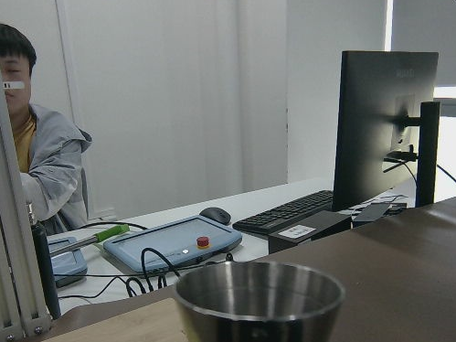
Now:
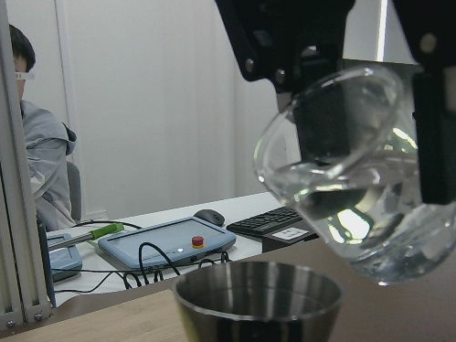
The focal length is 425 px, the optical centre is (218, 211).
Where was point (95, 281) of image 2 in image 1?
[100, 286]
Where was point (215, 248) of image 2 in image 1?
[221, 248]
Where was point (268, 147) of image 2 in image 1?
moved
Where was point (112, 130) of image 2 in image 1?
[118, 127]
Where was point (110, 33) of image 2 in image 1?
[112, 30]
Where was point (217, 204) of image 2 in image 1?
[223, 201]
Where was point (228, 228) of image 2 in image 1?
[234, 226]
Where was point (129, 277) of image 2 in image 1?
[132, 283]
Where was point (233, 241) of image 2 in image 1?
[239, 240]
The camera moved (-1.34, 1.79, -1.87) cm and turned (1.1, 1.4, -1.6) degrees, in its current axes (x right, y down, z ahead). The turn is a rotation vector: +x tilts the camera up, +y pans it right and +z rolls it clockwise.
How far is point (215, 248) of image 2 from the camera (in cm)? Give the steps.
Same point in image 1: (221, 248)
Lens distortion: small
With the camera's turn undone = (221, 248) rotated by (-1.1, -1.4, 1.6) degrees = (209, 256)
Parallax in y = 256 - 248 = 8 px, too small to triangulate
Depth: about 102.2 cm
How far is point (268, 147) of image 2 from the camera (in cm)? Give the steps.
Same point in image 1: it moved, so can't triangulate
Depth: about 15.7 cm
